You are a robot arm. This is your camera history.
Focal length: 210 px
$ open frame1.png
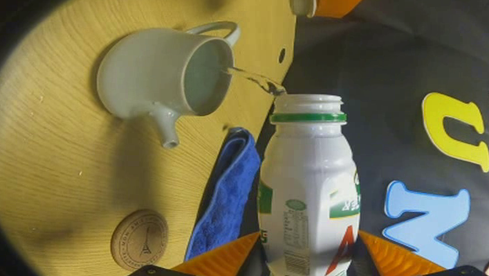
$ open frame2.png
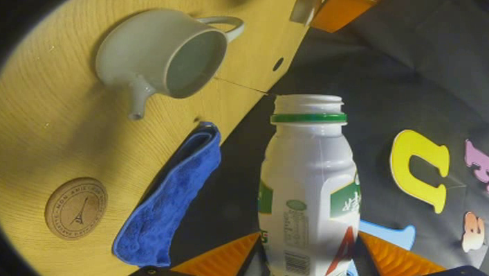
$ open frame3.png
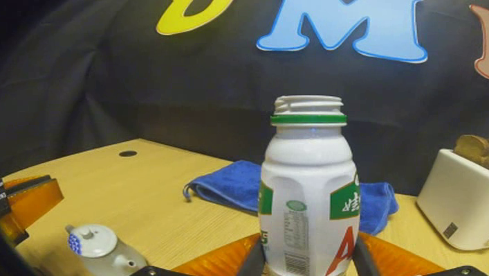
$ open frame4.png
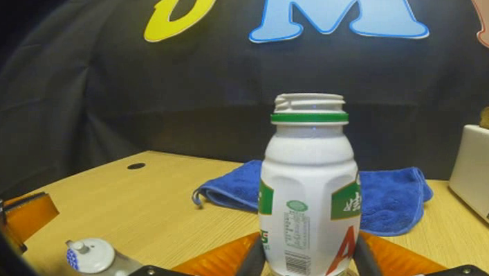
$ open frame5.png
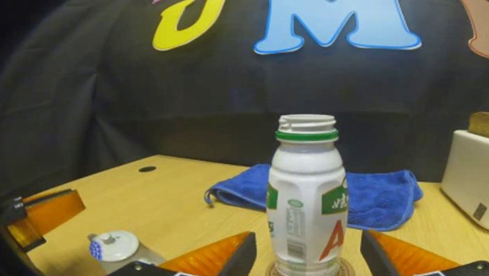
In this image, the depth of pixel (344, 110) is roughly 41.3 centimeters.
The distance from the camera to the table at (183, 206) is 35.9 centimeters.
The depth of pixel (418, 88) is 30.7 centimeters.
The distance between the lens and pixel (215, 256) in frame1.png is 10.1 centimeters.
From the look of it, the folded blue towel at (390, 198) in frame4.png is 23.3 centimeters from the camera.
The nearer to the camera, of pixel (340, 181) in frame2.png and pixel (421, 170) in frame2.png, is pixel (340, 181) in frame2.png.
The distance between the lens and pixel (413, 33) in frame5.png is 27.0 centimeters.
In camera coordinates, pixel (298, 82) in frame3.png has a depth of 43.8 centimeters.
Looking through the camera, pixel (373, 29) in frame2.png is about 57.5 centimeters away.
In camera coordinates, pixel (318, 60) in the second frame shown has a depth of 64.0 centimeters.
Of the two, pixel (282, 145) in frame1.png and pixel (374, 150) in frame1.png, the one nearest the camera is pixel (282, 145) in frame1.png.
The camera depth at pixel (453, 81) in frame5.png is 25.0 centimeters.
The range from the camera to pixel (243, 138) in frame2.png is 57.4 centimeters.
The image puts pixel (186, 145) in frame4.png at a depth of 64.6 centimeters.
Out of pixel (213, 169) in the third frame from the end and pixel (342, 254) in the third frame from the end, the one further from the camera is pixel (213, 169) in the third frame from the end.
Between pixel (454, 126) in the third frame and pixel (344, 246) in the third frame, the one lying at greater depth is pixel (454, 126) in the third frame.
